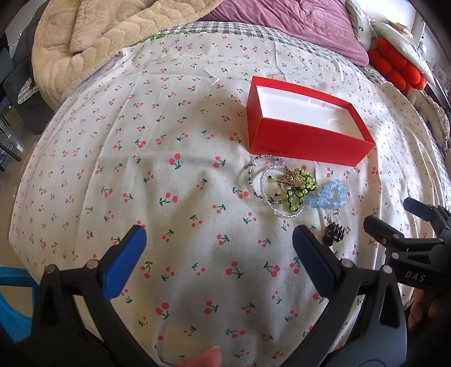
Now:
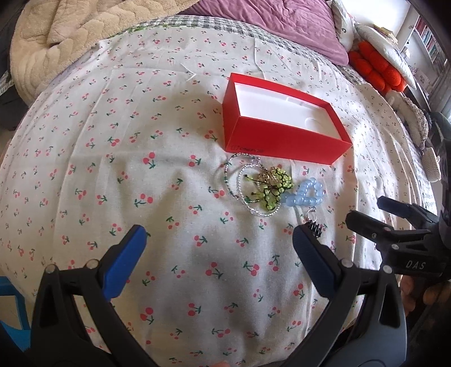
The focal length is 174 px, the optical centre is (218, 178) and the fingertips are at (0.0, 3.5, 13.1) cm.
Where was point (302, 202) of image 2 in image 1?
[326, 204]
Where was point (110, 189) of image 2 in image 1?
[136, 187]
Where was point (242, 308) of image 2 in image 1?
[259, 309]
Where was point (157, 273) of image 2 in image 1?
[177, 269]
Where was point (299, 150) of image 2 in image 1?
[322, 151]
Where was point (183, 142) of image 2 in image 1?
[208, 143]
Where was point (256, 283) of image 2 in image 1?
[276, 285]
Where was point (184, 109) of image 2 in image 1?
[208, 113]
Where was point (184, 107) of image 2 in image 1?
[209, 111]
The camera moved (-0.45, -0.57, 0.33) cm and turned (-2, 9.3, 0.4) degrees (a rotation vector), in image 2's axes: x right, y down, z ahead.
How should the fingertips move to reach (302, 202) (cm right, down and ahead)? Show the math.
Match in image 1: (326, 204)
Lens distortion: too large to triangulate
Estimated depth ≈ 19.6 cm
Right of the camera ≈ 10.5 cm
Down from the camera ≈ 3.0 cm
Offset = (right, down, depth) - fingertips = (10.5, 3.0, 19.6) - (0.0, 3.5, 13.1) = (10.5, -0.5, 6.5) cm
Between the fingers? no
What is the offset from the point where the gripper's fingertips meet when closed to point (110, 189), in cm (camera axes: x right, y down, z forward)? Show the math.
Match in image 1: (136, 187)
Lens distortion: too large to triangulate
Estimated depth ≈ 15.3 cm
Right of the camera ≈ -11.1 cm
Down from the camera ≈ 1.1 cm
Offset = (right, down, depth) - fingertips = (-11.1, 1.1, 15.3) - (0.0, 3.5, 13.1) = (-11.1, -2.4, 2.2) cm
Between the fingers? no
